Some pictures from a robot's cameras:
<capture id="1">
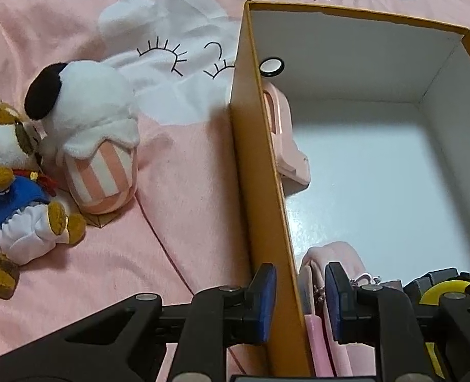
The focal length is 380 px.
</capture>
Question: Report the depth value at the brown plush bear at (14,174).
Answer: Around 22.8 cm.

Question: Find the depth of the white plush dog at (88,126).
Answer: Around 24.0 cm.

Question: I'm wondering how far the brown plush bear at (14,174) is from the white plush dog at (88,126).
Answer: Around 6.2 cm.

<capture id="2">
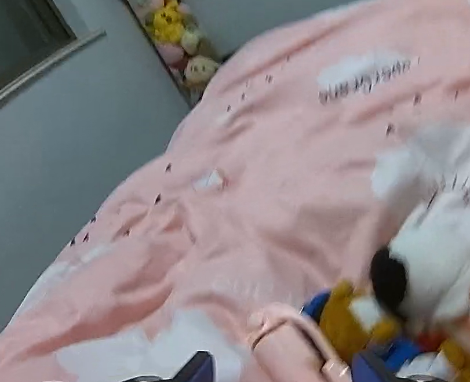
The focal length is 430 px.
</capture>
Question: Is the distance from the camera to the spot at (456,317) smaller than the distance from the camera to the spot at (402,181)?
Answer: Yes.

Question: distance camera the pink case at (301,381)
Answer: Around 25.6 cm.

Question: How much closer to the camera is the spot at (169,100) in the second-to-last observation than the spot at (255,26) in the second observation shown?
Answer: 181.0 cm.

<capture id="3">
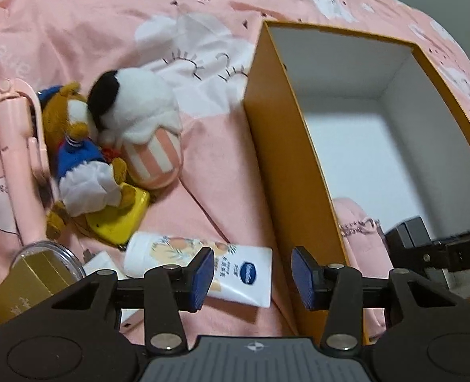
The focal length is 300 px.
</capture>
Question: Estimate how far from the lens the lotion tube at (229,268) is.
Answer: Around 22.6 cm.

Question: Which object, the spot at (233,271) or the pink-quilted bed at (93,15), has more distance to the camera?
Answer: The pink-quilted bed at (93,15).

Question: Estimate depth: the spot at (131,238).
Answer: Around 22.7 cm.

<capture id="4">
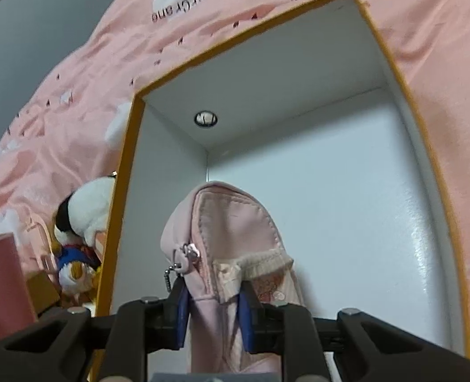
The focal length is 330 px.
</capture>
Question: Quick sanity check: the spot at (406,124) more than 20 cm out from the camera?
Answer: Yes.

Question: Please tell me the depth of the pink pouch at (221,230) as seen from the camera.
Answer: Around 15.3 cm.

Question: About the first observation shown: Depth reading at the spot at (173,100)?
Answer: Around 33.5 cm.

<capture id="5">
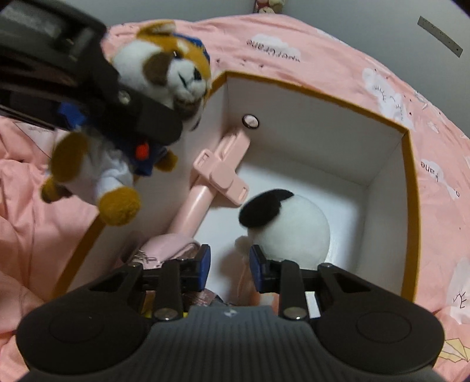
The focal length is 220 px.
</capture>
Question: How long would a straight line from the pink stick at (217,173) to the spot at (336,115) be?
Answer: Around 14.5 cm.

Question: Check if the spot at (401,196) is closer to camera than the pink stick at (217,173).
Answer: Yes.

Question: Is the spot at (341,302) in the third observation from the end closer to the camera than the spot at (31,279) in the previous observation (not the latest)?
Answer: Yes.

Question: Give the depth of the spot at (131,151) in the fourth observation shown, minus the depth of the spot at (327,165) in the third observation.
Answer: -4.7 cm.

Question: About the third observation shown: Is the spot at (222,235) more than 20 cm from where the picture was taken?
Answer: Yes.

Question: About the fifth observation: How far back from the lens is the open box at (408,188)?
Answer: Around 14.7 cm.

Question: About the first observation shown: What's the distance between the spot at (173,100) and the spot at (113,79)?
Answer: Around 8.0 cm.

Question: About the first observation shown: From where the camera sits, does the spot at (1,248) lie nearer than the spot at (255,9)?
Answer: Yes.

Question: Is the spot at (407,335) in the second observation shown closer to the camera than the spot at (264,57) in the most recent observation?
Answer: Yes.

